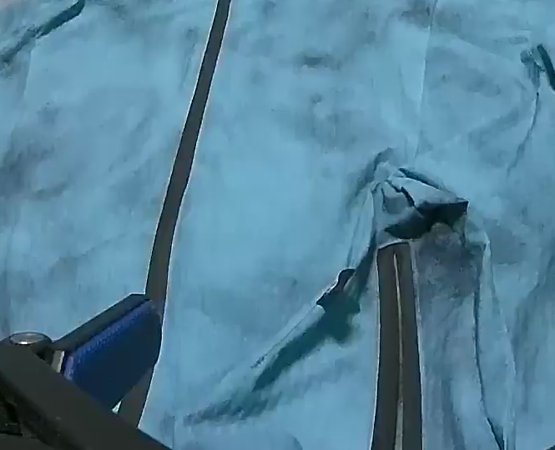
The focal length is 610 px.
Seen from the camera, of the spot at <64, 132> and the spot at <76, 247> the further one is the spot at <64, 132>.
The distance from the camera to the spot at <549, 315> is 0.28 m.
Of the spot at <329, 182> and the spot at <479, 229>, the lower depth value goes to the spot at <479, 229>.
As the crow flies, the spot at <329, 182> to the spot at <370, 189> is 0.03 m.
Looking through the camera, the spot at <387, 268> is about 0.34 m away.
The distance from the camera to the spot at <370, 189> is 0.36 m.
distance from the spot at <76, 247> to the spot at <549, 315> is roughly 0.29 m
